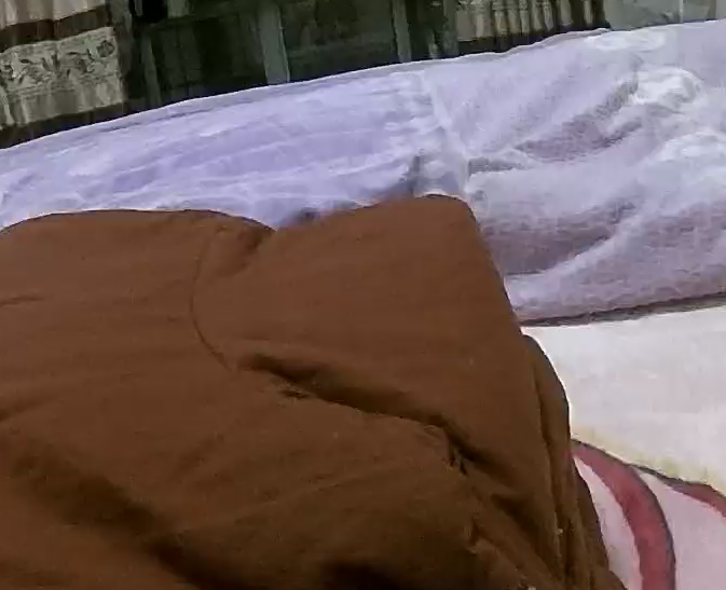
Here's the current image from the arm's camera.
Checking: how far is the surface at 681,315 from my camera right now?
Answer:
15.9 inches
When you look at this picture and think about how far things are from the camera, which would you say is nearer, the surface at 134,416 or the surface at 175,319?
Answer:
the surface at 134,416
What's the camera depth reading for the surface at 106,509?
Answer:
6.1 inches
